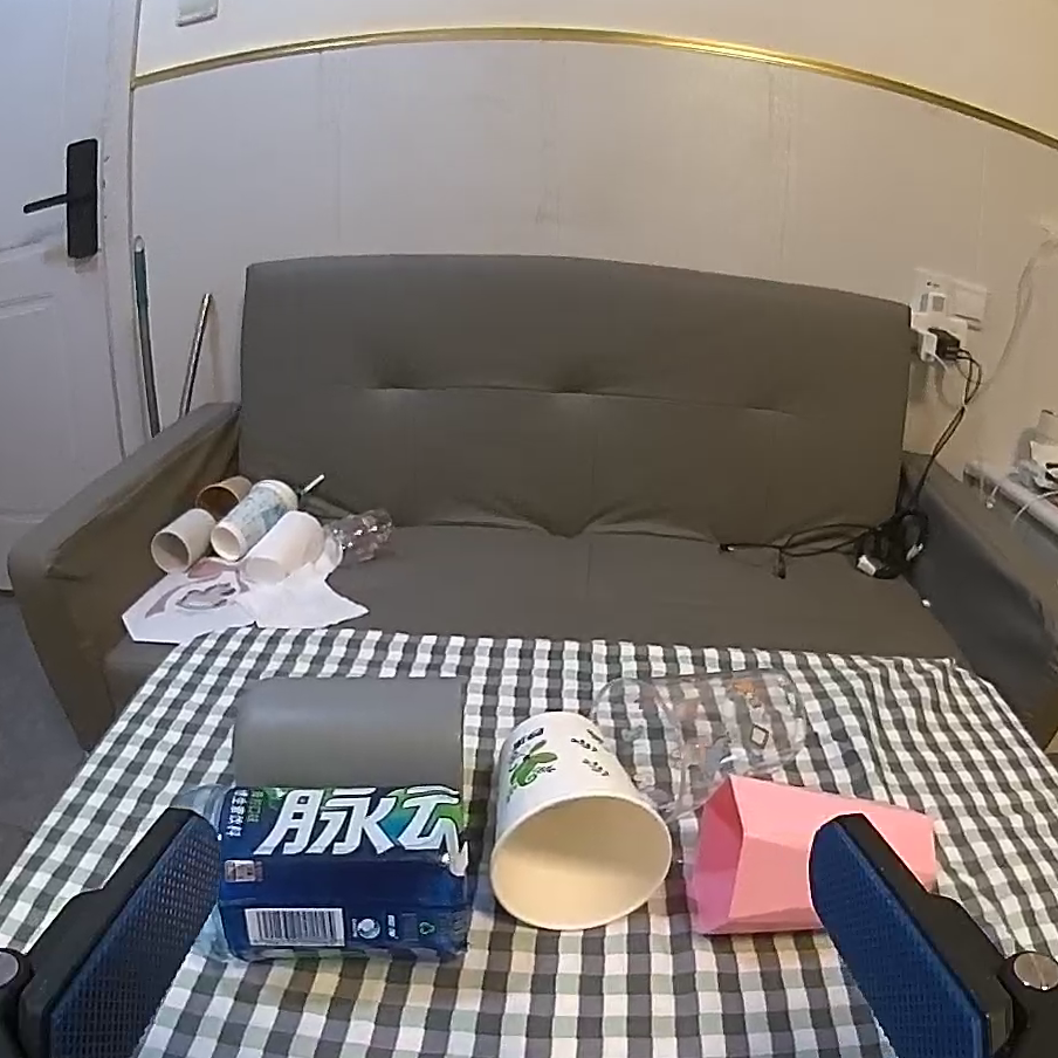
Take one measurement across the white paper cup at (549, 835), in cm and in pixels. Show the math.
Physical span ≈ 6.7 cm
Endpoints: (489, 878), (630, 779)
Span in pixels = sqrt((630 - 489)^2 + (878 - 779)^2) = 172 px
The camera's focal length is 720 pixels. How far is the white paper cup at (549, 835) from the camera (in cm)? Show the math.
Depth = focal length * physical span / span in pixels = 720 * 6.7 / 172 = 28.0 cm
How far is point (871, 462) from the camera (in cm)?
109.9
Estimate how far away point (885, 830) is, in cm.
25.9
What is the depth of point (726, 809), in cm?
27.3
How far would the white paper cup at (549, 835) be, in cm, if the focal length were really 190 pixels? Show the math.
Depth = focal length * physical span / span in pixels = 190 * 6.7 / 172 = 7.4 cm
